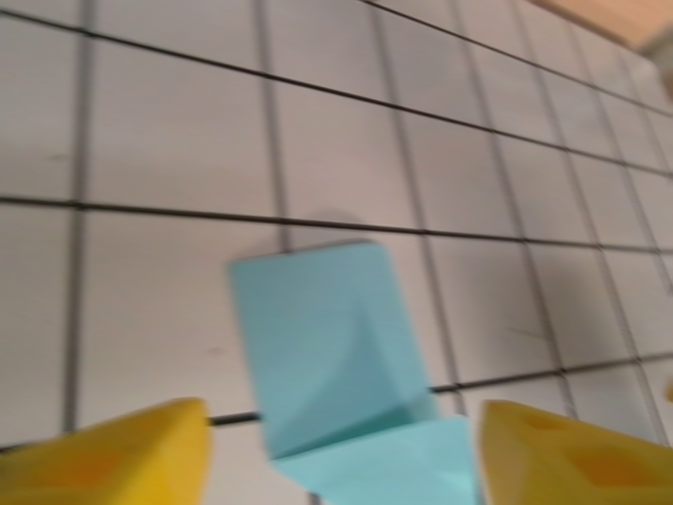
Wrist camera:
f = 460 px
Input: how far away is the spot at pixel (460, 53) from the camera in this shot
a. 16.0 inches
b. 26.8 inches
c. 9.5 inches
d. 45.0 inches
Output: a.
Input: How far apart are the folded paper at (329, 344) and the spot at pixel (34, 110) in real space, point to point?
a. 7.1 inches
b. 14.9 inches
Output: a.
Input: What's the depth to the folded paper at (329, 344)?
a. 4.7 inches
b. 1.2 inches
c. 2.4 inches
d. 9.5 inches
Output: d.
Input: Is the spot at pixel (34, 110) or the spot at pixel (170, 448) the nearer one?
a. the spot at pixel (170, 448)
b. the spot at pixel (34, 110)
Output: a.
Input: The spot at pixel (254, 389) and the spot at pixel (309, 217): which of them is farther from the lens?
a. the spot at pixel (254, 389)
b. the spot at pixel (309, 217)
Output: b.
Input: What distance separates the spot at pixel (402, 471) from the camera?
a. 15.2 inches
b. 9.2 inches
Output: b.
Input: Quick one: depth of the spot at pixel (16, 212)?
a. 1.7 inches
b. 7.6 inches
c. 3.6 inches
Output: b.
